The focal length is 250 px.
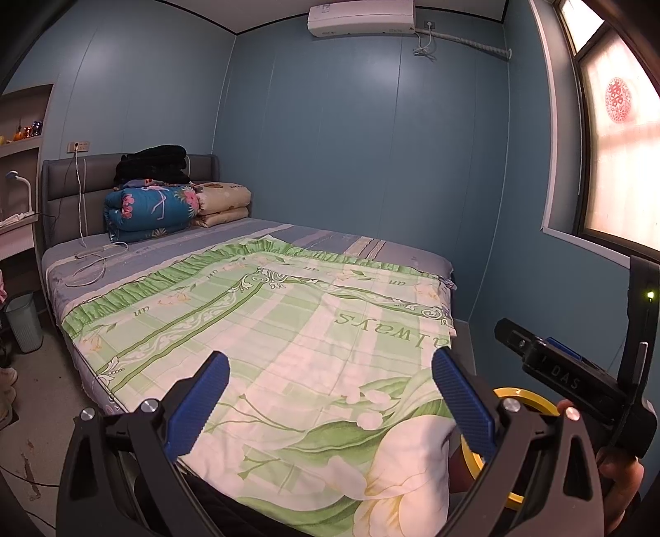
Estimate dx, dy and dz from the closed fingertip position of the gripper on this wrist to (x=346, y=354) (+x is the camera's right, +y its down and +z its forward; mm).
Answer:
(40, 140, 462)

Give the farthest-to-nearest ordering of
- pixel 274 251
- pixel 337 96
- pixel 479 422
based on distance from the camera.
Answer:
pixel 337 96 > pixel 274 251 > pixel 479 422

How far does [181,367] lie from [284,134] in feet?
6.78

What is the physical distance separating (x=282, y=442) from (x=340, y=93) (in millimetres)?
2196

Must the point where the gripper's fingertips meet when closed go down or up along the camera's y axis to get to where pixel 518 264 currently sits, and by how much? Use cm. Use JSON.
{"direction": "up", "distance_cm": 11.7}

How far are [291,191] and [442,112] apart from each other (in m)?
1.39

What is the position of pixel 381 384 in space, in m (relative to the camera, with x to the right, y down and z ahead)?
(0.109, 0.218, 0.497)

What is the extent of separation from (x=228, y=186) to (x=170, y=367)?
1.92 metres

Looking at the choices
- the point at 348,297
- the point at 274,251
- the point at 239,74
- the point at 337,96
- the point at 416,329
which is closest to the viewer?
the point at 416,329

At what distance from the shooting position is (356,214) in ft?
6.26

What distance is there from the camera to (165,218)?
1.34 metres

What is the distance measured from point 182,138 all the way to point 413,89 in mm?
2098

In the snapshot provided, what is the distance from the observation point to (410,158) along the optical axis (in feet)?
5.30

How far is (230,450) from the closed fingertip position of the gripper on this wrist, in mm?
319

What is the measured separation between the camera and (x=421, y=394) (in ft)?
1.55

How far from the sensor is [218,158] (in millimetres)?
2264

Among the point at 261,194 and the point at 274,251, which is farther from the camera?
the point at 261,194

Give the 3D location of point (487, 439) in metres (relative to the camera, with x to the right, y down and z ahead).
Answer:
(0.055, 0.055, 0.063)

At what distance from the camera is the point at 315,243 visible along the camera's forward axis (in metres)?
1.57

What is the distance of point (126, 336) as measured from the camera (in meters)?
0.49

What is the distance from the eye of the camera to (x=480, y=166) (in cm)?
142.7

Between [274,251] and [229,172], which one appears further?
[229,172]

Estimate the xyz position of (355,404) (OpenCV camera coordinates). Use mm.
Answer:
(49, 233, 441)

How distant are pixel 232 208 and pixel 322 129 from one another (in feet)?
3.27

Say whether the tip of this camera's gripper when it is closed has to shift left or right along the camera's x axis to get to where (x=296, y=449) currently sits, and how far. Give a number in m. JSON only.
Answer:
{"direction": "left", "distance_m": 0.051}

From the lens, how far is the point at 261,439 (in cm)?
33.5

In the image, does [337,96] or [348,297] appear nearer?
[348,297]
